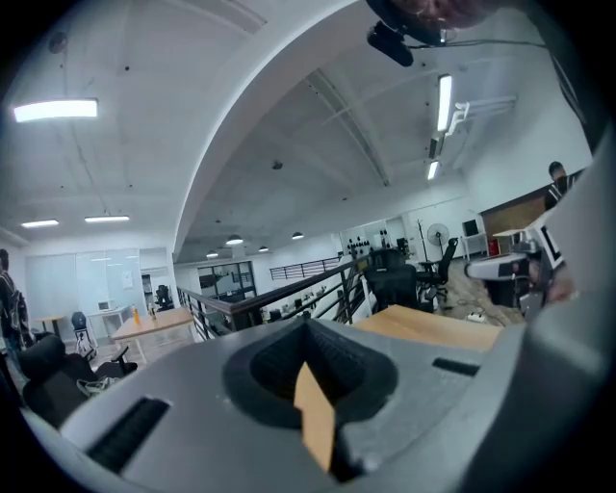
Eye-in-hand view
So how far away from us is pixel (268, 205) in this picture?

5205 mm.

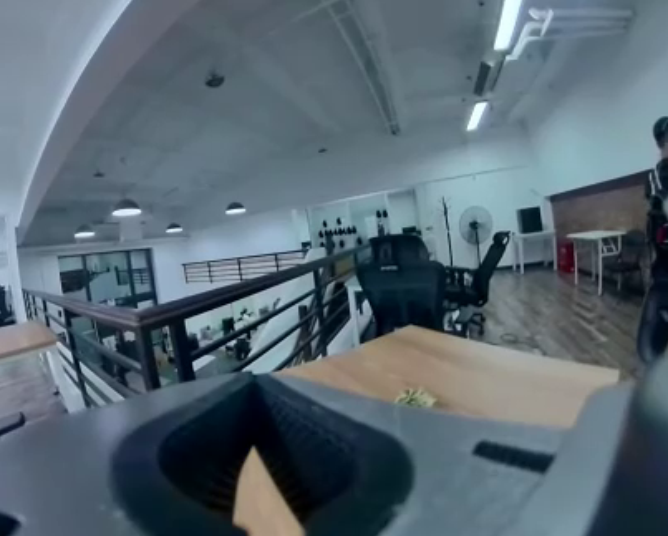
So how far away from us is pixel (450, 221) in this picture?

5576 mm.

